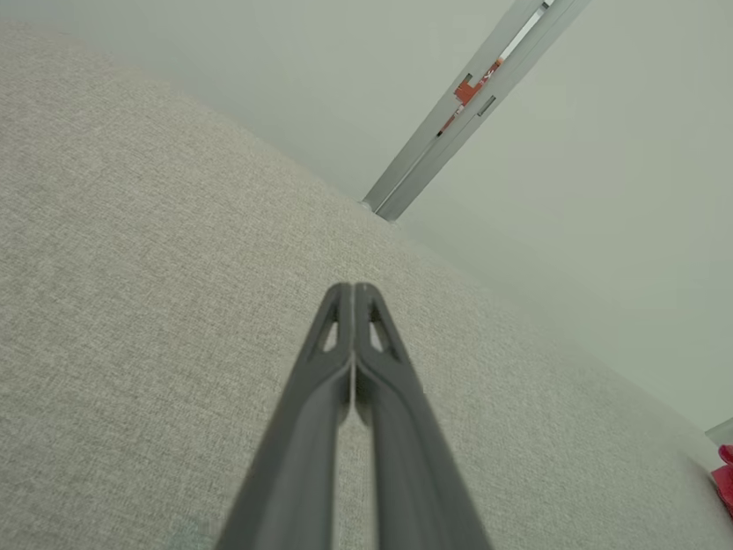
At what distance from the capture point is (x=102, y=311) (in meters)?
0.191

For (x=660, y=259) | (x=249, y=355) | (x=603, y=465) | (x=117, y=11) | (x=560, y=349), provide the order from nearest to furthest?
(x=249, y=355) → (x=603, y=465) → (x=560, y=349) → (x=117, y=11) → (x=660, y=259)

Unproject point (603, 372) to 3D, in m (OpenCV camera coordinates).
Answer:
(0.288, 0.119, 0.540)

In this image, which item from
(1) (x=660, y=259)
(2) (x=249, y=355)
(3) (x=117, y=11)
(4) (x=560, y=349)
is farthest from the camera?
(1) (x=660, y=259)

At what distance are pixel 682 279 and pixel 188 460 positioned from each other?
939mm

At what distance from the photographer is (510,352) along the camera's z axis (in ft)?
1.324

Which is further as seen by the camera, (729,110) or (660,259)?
(660,259)

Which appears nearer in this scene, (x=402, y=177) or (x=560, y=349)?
(x=560, y=349)

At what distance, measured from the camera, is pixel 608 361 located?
0.962 meters

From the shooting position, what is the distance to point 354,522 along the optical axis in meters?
0.198

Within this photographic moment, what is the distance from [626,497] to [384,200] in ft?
1.823

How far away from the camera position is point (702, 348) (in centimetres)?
92.8

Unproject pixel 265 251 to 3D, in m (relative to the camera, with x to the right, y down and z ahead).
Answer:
(-0.068, -0.016, 0.286)

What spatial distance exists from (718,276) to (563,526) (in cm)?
77.6

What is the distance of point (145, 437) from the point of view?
168 millimetres

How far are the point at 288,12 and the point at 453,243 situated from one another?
18.51 inches

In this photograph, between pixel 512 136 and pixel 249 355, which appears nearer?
pixel 249 355

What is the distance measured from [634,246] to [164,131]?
79.9 centimetres

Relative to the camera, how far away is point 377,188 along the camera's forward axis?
0.763 m

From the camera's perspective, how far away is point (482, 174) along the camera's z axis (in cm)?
73.7

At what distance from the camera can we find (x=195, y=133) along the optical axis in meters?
0.348

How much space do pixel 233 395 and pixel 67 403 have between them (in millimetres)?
69

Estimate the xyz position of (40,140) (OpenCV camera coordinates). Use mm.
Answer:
(-193, -80, 238)
